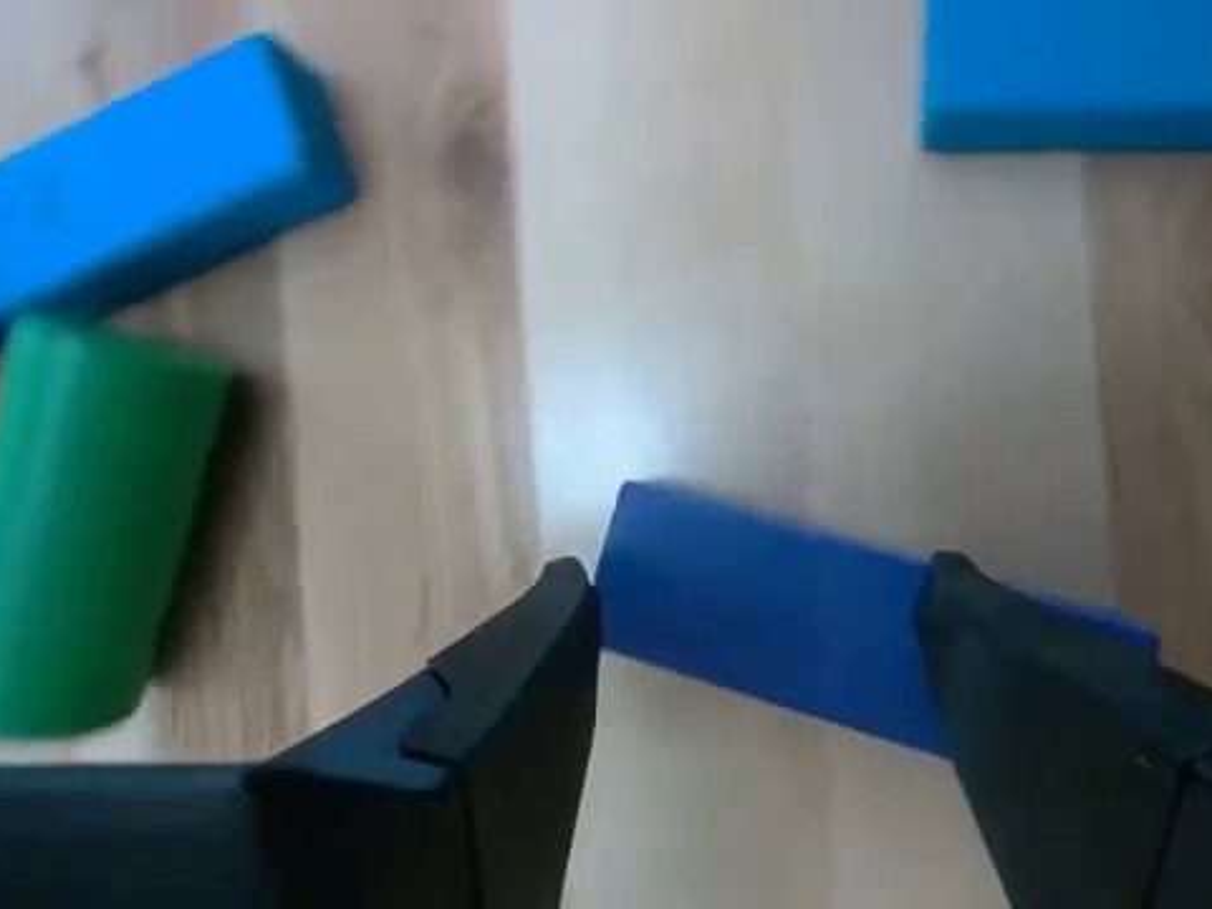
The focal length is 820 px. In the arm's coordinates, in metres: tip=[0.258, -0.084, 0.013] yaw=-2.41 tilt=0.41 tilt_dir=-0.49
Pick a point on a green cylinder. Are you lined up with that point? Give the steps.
Green cylinder: at (59, 556)
Spot straight below the gripper: (761, 602)
Gap right in the picture ≈ -0.101 m
Gap up in the picture ≈ 0.006 m
Picture right, in the arm's axes = (cos(yaw), sin(yaw)) = (cos(-2.41), sin(-2.41)) = (-0.744, -0.668)
Picture up, in the arm's axes = (-sin(yaw), cos(yaw)) = (0.668, -0.744)
Move = gap right · picture right + gap up · picture up = -0.101 · (-0.744, -0.668) + 0.006 · (0.668, -0.744) = (0.079, 0.063) m
Goal = tip + move = (0.258, -0.084) + (0.079, 0.063) = (0.337, -0.021) m
Distance to move = √(0.079² + 0.063²) = 0.101 m
Lined up (within 0.02 m)? 0.101 ≥ 0.02, so no
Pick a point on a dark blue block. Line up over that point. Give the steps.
Dark blue block: at (814, 629)
Spot straight below the gripper: (761, 602)
Gap right in the picture ≈ 0.008 m
Gap up in the picture ≈ -0.003 m
Picture right, in the arm's axes = (cos(yaw), sin(yaw)) = (cos(-2.41), sin(-2.41)) = (-0.744, -0.668)
Picture up, in the arm's axes = (-sin(yaw), cos(yaw)) = (0.668, -0.744)
Move = gap right · picture right + gap up · picture up = 0.008 · (-0.744, -0.668) + (-0.003) · (0.668, -0.744) = (-0.008, -0.003) m
Goal = tip + move = (0.258, -0.084) + (-0.008, -0.003) = (0.250, -0.087) m
Distance to move = √((-0.008)² + (-0.003)²) = 0.009 m
Already lined up (within 0.02 m)? 0.009 < 0.02, so yes
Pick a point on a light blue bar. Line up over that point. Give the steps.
Light blue bar: at (122, 193)
Spot straight below the gripper: (761, 602)
Gap right in the picture ≈ -0.095 m
Gap up in the picture ≈ 0.061 m
Picture right, in the arm's axes = (cos(yaw), sin(yaw)) = (cos(-2.41), sin(-2.41)) = (-0.744, -0.668)
Picture up, in the arm's axes = (-sin(yaw), cos(yaw)) = (0.668, -0.744)
Move = gap right · picture right + gap up · picture up = -0.095 · (-0.744, -0.668) + 0.061 · (0.668, -0.744) = (0.111, 0.018) m
Goal = tip + move = (0.258, -0.084) + (0.111, 0.018) = (0.369, -0.066) m
Distance to move = √(0.111² + 0.018²) = 0.112 m
Already lined up (within 0.02 m)? 0.112 ≥ 0.02, so no
